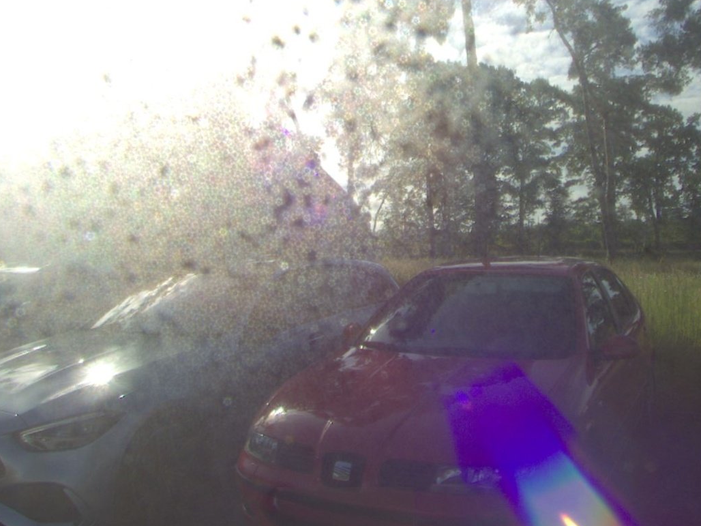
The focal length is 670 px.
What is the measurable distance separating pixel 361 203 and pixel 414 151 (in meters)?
6.88

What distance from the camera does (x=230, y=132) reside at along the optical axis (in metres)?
11.1

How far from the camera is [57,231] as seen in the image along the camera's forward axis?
210ft

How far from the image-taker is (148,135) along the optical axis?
94.5ft

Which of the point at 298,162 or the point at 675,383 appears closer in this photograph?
the point at 675,383

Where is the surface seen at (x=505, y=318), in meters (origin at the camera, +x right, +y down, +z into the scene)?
(1.32, 0.45, 5.65)

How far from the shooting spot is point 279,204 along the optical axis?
13412 millimetres

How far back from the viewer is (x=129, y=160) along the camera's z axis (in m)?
26.1

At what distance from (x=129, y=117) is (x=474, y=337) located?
23.3 m

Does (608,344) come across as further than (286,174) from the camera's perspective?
No

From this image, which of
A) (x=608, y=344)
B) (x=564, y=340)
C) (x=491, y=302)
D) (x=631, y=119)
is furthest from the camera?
(x=631, y=119)

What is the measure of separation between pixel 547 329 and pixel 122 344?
2.91m

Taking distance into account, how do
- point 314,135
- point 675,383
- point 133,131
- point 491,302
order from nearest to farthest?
point 491,302 < point 675,383 < point 314,135 < point 133,131

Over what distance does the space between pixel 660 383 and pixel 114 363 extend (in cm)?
452

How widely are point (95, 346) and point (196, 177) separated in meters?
7.11

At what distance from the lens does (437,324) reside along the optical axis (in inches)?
202

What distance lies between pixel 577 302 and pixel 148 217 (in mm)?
23435

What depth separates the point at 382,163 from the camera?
193ft

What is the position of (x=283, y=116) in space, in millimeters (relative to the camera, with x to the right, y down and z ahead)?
(-1286, -2702, 12879)

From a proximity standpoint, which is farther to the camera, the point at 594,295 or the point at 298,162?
the point at 298,162

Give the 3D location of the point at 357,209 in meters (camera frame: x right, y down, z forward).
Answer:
(0.60, -4.23, 55.62)

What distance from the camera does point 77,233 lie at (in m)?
65.7

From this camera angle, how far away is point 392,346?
13.1ft
